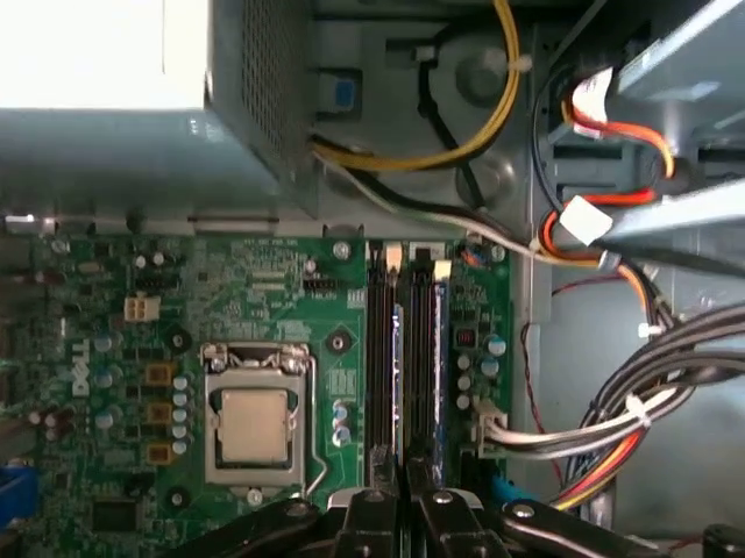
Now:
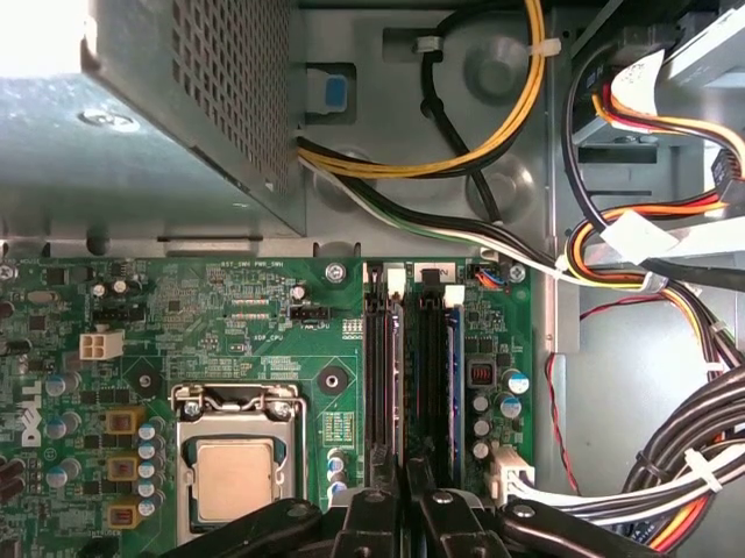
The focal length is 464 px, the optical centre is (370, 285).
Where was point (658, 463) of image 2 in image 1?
[605, 407]
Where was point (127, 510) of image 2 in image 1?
[163, 449]
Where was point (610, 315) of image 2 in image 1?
[579, 292]
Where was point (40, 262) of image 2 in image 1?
[88, 237]
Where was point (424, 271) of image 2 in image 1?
[417, 250]
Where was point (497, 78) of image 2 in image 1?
[485, 84]
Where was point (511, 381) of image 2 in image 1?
[491, 345]
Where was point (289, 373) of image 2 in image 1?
[301, 336]
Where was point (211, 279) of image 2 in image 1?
[235, 254]
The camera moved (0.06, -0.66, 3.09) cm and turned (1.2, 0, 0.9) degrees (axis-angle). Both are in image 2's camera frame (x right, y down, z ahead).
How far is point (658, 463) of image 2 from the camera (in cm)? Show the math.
Same point in image 1: (605, 407)
Lens distortion: small
Without the rotation = (605, 407) rotated by (-1.2, 0, -0.9) degrees = (608, 414)
Disparity in x = 608 - 658 = -50 px
Pixels from centre = 608 - 370 = 238 px
Depth = (focal length × move right - pixels from centre × move ahead) / disparity = (464 × 0.06 - 238 × 3.09) / (-50) = (27.84 - 735.42) / (-50) = -707.58 / (-50) = 14.2 cm
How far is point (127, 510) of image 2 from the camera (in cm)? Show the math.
Same point in image 1: (163, 449)
Lens distortion: small
Without the rotation = (163, 449) rotated by (-1.2, 0, -0.9) degrees = (164, 463)
Disparity in y = 463 - 510 = -47 px
Pixels from centre = 463 - 285 = 178 px
Depth = (focal length × move down - pixels from centre × move ahead) / disparity = (464 × (-0.66) - 178 × 3.09) / (-47) = (-306.24 - 550.02) / (-47) = -856.26 / (-47) = 18.2 cm
